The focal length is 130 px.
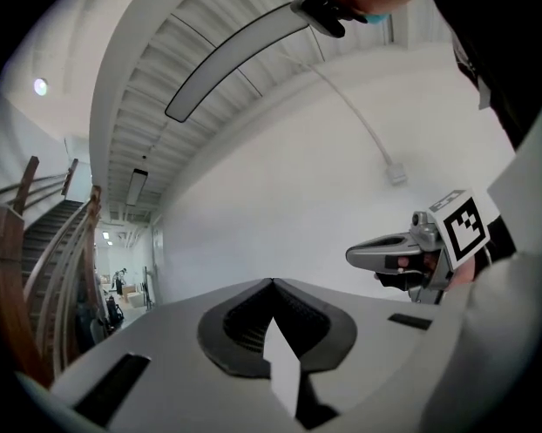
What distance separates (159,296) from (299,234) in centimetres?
348.2

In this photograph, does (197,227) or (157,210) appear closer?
(197,227)

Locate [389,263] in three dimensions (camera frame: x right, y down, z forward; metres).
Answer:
(0.147, 0.059, 0.127)

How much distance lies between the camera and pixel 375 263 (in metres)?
0.144

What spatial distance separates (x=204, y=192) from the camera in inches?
51.99

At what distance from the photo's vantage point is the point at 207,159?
1.379 meters

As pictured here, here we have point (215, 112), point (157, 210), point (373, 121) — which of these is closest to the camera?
point (373, 121)

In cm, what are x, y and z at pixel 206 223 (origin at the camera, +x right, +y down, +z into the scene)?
(-63.8, 7.0, 123.6)

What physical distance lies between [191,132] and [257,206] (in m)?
1.310

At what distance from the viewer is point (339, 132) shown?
26.05 inches

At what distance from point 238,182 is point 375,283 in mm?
1136

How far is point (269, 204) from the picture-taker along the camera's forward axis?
34.33 inches

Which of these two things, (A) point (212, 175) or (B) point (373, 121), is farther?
(A) point (212, 175)

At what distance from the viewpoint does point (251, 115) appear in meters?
1.081

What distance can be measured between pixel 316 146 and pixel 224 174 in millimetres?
843

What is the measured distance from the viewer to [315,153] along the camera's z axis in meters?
0.733

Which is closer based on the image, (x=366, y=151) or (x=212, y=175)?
(x=366, y=151)

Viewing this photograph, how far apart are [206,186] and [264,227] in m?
0.882

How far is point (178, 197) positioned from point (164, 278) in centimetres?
159.8

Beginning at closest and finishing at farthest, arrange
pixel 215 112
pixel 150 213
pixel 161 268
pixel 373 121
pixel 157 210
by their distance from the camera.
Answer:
pixel 373 121 < pixel 215 112 < pixel 161 268 < pixel 157 210 < pixel 150 213

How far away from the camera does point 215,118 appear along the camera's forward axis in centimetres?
119.6

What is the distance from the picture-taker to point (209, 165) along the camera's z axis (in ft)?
4.383

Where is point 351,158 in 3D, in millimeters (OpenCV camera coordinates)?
(444, -322, 623)
